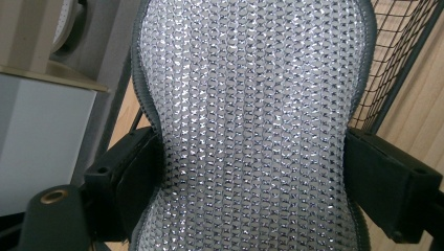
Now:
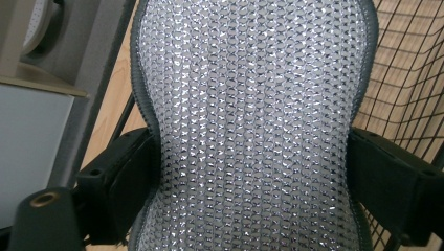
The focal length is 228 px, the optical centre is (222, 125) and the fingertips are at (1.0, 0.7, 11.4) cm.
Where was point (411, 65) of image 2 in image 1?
[383, 57]
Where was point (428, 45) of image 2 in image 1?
[399, 39]
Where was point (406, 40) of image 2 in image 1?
[381, 35]
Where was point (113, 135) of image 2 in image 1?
[131, 128]
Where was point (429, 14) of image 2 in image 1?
[401, 13]
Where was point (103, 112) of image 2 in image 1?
[126, 103]
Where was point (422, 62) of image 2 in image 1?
[392, 53]
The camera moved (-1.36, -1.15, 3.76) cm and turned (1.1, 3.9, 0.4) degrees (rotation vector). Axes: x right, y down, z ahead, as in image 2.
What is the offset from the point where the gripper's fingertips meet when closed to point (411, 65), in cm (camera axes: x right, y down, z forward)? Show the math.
In image 1: (383, 57)
Lens distortion: small
Without the rotation = (383, 57) rotated by (-1.1, -3.9, -0.4) degrees = (360, 64)
Disparity in x = 360 - 411 = -51 px
Pixels from centre = 360 - 222 = 138 px
Depth = (focal length * move right - pixels from centre * move ahead) / disparity = (228 * (-1.36) - 138 * 3.76) / (-51) = (-310.08 - 518.88) / (-51) = -828.96 / (-51) = 16.3 cm
Right of the camera ~ 13.7 cm
Down from the camera ~ -4.4 cm
From the fingertips = (right, down, depth) - fingertips = (13.7, -4.4, 16.3) - (1.0, 0.7, 11.4) = (12.7, -5.1, 4.9) cm
Between the fingers? no
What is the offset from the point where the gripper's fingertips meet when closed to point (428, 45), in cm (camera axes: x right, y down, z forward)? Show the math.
In image 1: (399, 39)
Lens distortion: small
Without the rotation = (399, 39) rotated by (-1.1, -3.9, -0.4) degrees = (374, 47)
Disparity in x = 374 - 428 = -54 px
Pixels from centre = 374 - 222 = 152 px
Depth = (focal length * move right - pixels from centre * move ahead) / disparity = (228 * (-1.36) - 152 * 3.76) / (-54) = (-310.08 - 571.52) / (-54) = -881.6 / (-54) = 16.3 cm
Right of the camera ~ 14.9 cm
Down from the camera ~ -5.8 cm
From the fingertips = (right, down, depth) - fingertips = (14.9, -5.8, 16.3) - (1.0, 0.7, 11.4) = (13.9, -6.5, 4.9) cm
Between the fingers? no
